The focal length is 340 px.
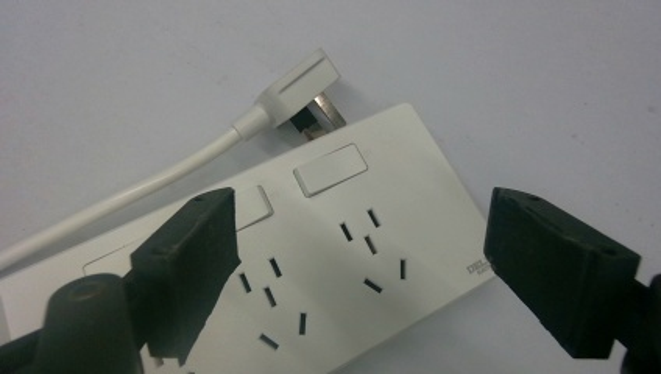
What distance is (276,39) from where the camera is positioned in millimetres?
193

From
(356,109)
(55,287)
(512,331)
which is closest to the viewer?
(55,287)

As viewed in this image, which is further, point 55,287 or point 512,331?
point 512,331

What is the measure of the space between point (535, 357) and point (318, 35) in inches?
7.70

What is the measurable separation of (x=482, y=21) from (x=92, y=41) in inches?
8.85

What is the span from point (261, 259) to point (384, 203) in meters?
0.055

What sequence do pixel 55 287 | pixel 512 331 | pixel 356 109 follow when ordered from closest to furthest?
pixel 55 287
pixel 512 331
pixel 356 109

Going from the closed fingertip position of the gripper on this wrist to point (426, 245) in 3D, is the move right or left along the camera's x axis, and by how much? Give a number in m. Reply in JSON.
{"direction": "right", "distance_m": 0.030}

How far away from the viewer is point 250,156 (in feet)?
0.562

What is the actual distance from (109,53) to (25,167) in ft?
0.238

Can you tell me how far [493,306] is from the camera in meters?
0.154

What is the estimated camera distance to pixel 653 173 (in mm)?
177

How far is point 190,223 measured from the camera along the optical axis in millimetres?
75

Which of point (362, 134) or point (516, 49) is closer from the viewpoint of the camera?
point (362, 134)

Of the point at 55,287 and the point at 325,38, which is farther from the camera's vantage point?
the point at 325,38

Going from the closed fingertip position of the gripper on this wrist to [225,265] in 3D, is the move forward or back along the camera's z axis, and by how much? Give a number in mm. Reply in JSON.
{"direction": "back", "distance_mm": 26}

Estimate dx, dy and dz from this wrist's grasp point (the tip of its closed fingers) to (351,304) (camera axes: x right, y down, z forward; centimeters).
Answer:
(-0.1, 3.9, 1.7)

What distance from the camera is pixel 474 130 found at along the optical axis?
0.180 meters

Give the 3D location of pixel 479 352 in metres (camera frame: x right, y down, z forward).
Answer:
(0.066, 0.073, 0.148)

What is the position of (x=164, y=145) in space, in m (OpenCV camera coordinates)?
(-0.084, -0.021, 0.171)

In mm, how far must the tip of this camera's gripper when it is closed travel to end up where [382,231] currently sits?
31

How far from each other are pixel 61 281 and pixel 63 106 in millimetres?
98

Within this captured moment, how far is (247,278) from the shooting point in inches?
5.13

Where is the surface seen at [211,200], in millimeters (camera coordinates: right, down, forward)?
(-30, 4, 87)

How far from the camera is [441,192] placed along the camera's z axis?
0.144 metres

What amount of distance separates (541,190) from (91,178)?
0.737ft

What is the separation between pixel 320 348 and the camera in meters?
0.124
